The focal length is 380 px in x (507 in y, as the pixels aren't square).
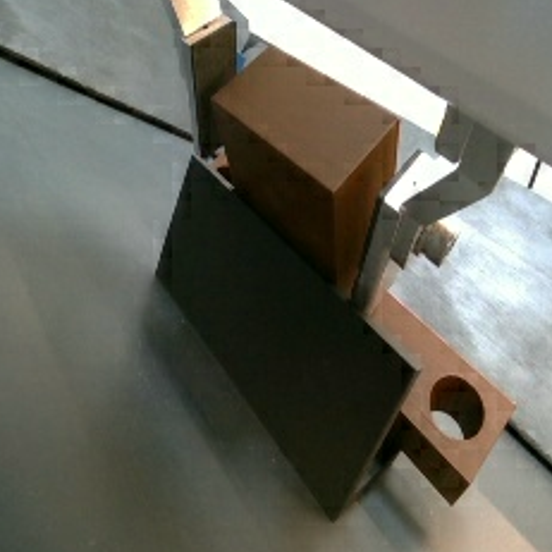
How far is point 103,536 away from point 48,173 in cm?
17.5

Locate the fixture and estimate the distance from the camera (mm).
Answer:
(273,366), 141 mm

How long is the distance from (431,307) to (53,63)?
40.2 centimetres

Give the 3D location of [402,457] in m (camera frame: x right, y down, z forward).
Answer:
(0.061, 0.066, 0.181)

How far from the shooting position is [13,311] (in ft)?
0.38

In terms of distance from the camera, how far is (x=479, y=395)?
0.473 feet

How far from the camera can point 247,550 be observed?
0.10 metres

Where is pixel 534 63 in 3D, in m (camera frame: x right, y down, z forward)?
(0.049, -0.030, 0.073)

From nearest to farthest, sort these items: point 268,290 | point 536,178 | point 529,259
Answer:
point 268,290 → point 529,259 → point 536,178

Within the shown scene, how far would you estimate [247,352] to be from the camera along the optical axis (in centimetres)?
14.9

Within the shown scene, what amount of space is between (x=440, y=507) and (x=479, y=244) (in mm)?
264

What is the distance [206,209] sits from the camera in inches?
6.48

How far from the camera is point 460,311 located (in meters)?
0.34

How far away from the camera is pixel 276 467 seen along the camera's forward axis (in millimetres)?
130

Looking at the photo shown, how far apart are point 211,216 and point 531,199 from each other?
0.38 metres

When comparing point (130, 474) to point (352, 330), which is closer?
point (130, 474)

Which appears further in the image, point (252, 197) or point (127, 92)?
point (127, 92)

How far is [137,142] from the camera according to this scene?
14.17 inches
